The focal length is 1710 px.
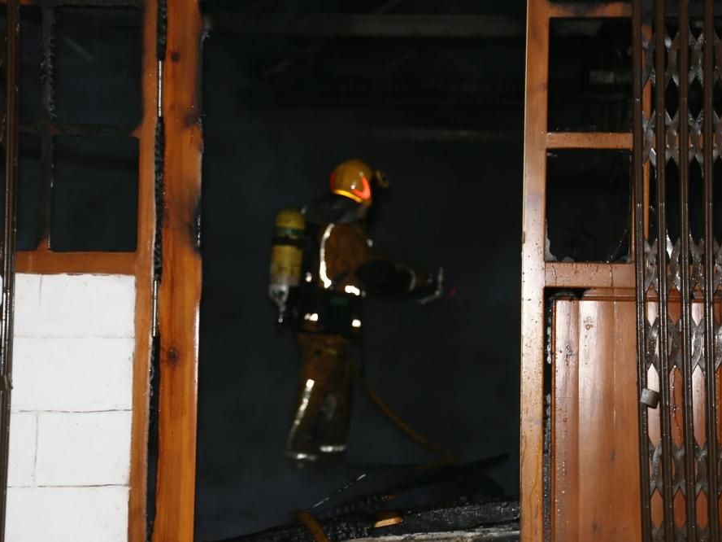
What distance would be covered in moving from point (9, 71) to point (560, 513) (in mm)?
1992

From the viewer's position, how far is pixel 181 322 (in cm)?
495

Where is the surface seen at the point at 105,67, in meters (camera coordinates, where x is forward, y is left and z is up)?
(9.96, 1.49, 1.18)

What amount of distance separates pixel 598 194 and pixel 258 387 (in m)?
3.34

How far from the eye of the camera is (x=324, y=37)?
38.1 feet

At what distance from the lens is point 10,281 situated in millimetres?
4772

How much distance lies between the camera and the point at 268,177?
12.2 m

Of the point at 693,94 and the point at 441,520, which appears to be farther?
the point at 693,94

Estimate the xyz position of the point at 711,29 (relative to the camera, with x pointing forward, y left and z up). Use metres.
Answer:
(4.73, -0.97, 0.67)

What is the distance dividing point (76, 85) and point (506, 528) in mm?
4763

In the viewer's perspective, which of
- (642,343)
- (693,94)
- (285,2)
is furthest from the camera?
(285,2)

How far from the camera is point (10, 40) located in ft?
16.0

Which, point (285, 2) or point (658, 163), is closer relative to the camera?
point (658, 163)

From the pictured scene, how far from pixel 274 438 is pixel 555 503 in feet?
24.4

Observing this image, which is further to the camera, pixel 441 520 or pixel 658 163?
pixel 441 520

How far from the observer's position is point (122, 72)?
32.4 feet

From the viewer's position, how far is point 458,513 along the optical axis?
658cm

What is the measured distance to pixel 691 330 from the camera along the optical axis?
4.67 metres

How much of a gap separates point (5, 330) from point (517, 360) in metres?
8.50

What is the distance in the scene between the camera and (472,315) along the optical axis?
1319cm

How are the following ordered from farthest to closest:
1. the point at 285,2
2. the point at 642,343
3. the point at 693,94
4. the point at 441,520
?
the point at 285,2
the point at 693,94
the point at 441,520
the point at 642,343

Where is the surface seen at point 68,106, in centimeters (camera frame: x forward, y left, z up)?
(983, 168, 94)

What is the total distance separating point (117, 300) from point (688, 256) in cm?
160
